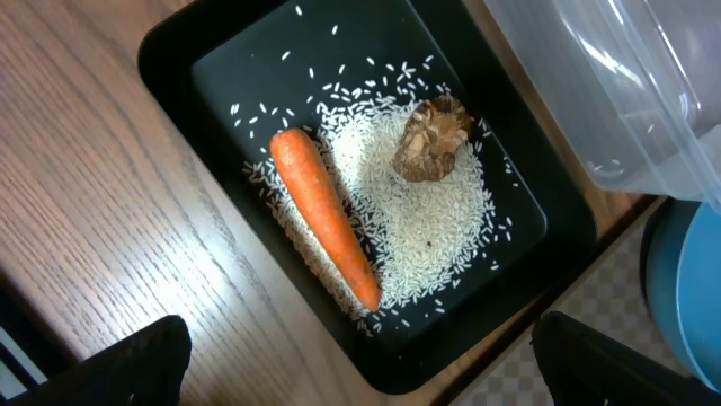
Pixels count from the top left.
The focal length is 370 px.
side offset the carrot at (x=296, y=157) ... Left by 40 mm.
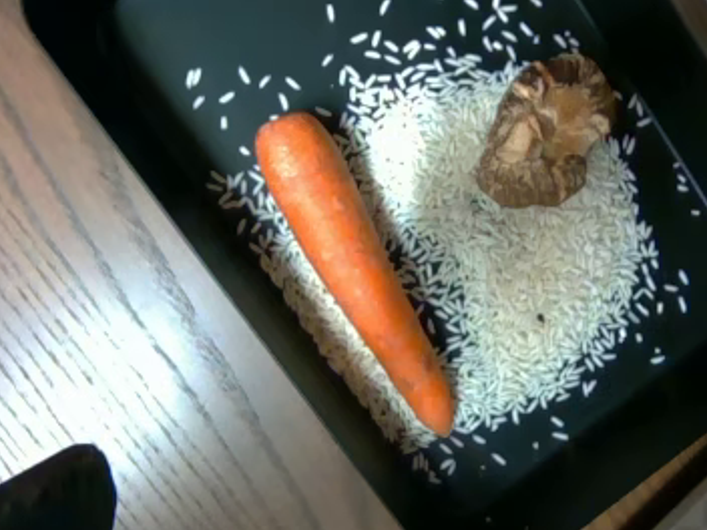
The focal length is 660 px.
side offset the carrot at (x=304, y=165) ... Left by 41 mm.
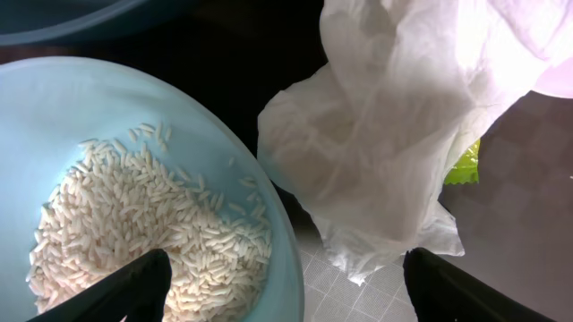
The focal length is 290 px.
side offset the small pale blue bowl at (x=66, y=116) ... Left by 73 mm.
